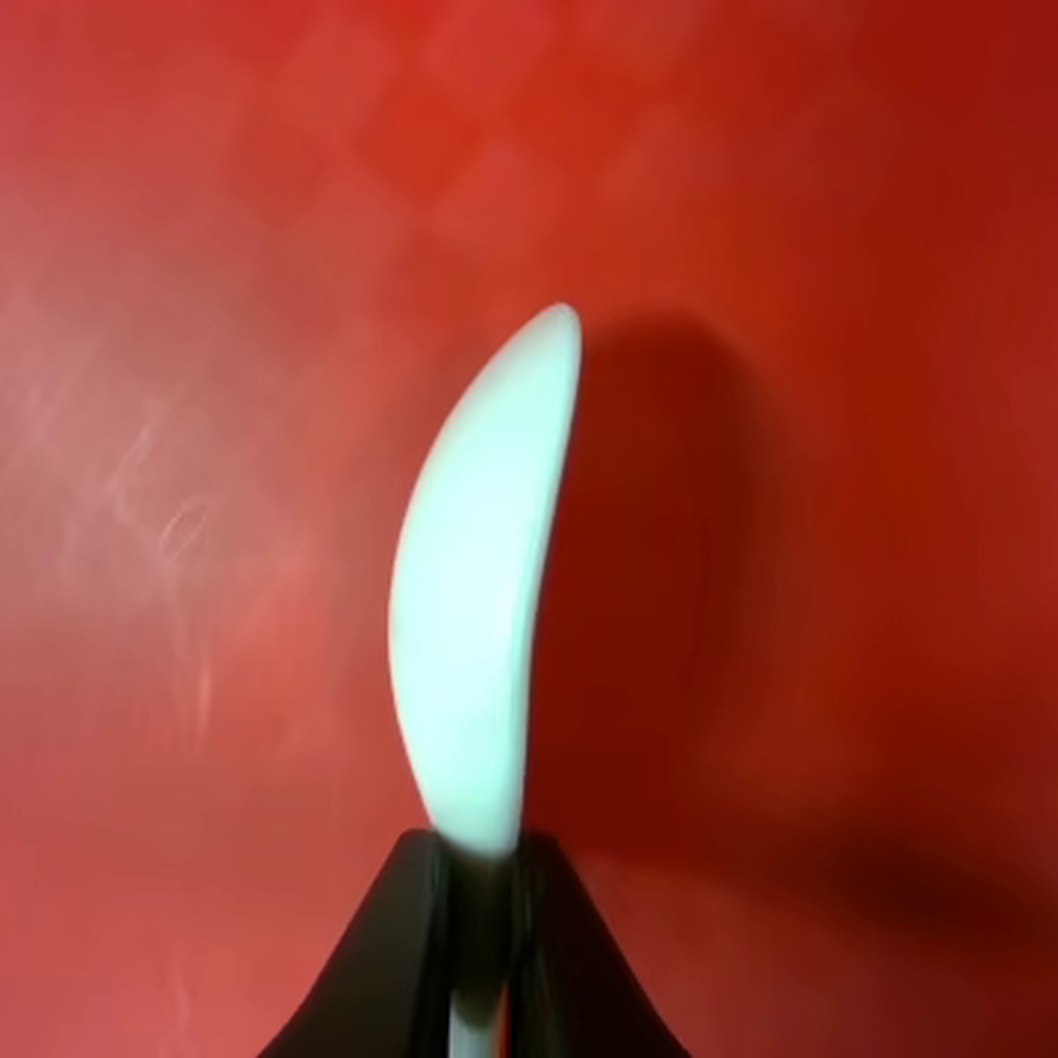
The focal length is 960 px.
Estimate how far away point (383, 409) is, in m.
0.112
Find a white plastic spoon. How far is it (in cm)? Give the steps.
Location: (483, 592)
Edges: (393, 667), (527, 684)
Span in pixels = sqrt((527 - 393)^2 + (684 - 667)^2) = 135 px
True span ≈ 1.4 cm
Depth = focal length * true span / span in pixels = 960 * 1.4 / 135 = 10.0 cm
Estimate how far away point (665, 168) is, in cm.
10.2
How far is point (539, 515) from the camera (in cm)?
9.1
